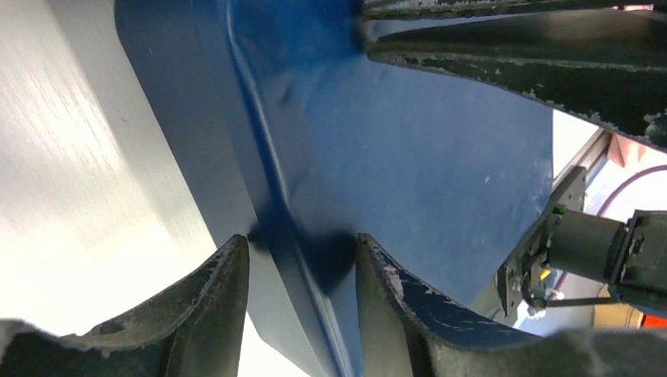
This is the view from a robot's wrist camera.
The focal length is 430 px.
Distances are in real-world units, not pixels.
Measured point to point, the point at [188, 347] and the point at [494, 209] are 18.7 cm apart.
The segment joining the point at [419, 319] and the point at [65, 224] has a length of 11.8 cm.
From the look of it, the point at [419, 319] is 7.8 cm from the camera.
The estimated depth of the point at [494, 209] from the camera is 22.0 cm.
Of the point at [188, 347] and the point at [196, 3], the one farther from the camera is the point at [196, 3].
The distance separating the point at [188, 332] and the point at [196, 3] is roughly 7.4 cm.
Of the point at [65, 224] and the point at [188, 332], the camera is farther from the point at [65, 224].
